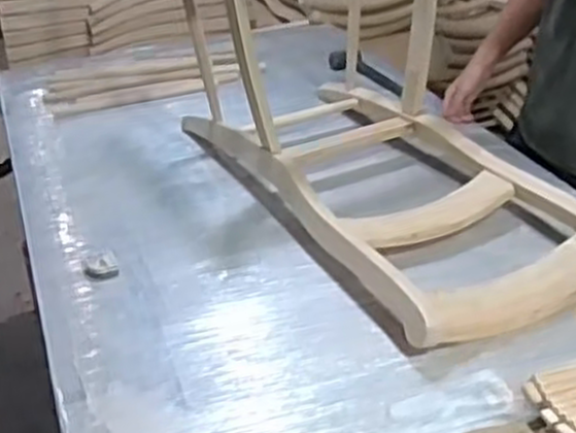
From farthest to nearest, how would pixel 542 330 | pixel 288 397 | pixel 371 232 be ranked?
pixel 371 232, pixel 542 330, pixel 288 397

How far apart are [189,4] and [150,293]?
589mm

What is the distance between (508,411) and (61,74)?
1548mm

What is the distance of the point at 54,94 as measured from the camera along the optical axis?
2.074 meters

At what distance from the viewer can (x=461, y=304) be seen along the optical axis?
1183 mm

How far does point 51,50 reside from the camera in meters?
2.325

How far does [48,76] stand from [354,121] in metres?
0.867

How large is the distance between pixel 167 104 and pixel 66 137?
9.76 inches

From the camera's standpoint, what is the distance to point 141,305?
4.308 ft

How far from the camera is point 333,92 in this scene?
1.889m

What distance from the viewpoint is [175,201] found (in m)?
1.585

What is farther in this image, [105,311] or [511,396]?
[105,311]

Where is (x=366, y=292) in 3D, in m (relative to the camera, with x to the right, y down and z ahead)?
(0.121, 0.118, 1.303)

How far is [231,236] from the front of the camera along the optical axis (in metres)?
1.477

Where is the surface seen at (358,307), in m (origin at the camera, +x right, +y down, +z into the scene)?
(0.107, 0.141, 1.290)

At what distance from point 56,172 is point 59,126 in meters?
0.211

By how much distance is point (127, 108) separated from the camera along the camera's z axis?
1944 mm

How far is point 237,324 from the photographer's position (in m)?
1.267

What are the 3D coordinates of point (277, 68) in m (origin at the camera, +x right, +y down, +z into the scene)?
(-0.028, -0.395, 2.188)

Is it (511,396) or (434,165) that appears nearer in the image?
(511,396)

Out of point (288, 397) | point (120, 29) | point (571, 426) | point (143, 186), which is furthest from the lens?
point (120, 29)

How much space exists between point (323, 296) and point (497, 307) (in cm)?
26.7

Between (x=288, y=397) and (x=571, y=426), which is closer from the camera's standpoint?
(x=571, y=426)
